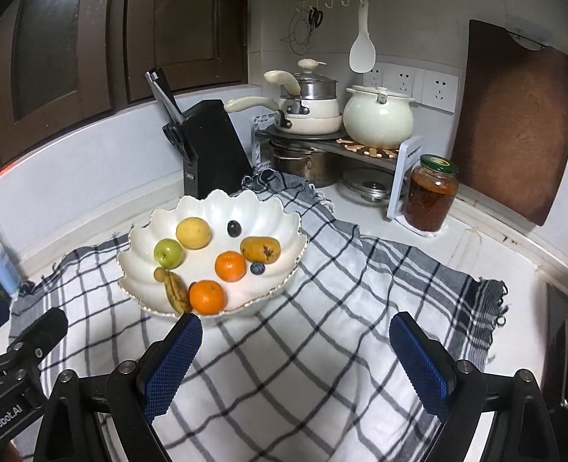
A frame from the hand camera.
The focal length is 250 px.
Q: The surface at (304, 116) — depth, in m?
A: 0.532 metres.
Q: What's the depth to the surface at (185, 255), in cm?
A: 40.7 centimetres.
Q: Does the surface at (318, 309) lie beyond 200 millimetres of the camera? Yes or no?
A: Yes.
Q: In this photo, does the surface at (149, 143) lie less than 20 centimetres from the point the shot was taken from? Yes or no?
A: No.
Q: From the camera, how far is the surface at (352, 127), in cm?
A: 49.3 centimetres.
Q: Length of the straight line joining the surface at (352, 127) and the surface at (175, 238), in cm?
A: 42.4 centimetres.
